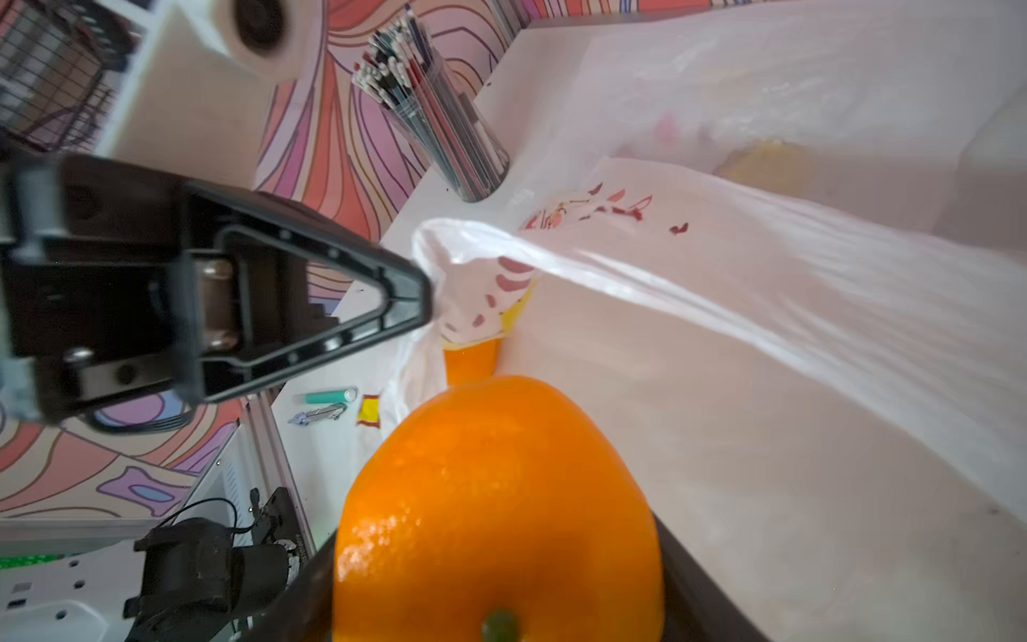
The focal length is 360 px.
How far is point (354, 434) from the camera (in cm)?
45.6
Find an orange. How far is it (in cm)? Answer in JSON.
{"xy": [497, 516], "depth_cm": 6.7}
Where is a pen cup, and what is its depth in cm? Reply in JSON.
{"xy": [436, 116], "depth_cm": 38.9}
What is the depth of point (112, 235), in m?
0.099
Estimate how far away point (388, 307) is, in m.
0.115
